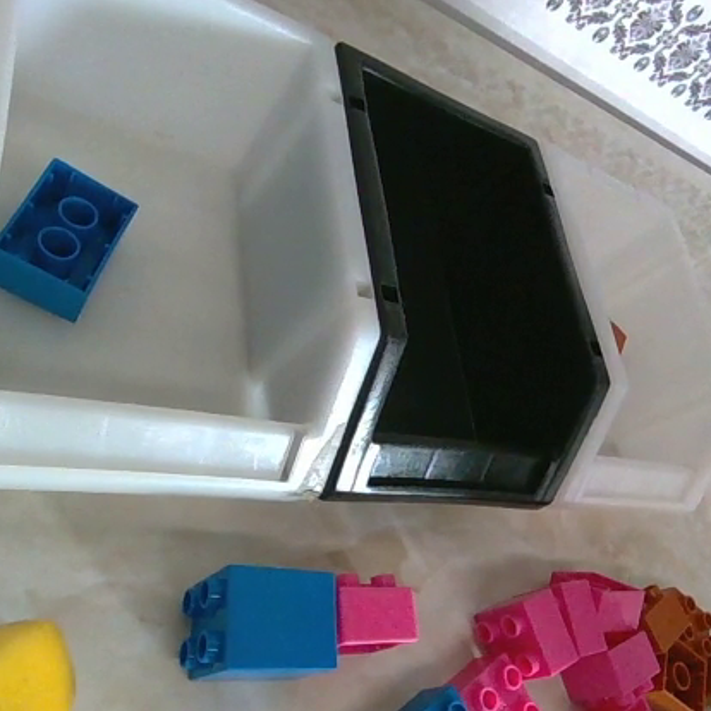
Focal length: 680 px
Measured at the fingertips, my distance to the blue brick seen at column 260, row 619 is 0.127 meters.
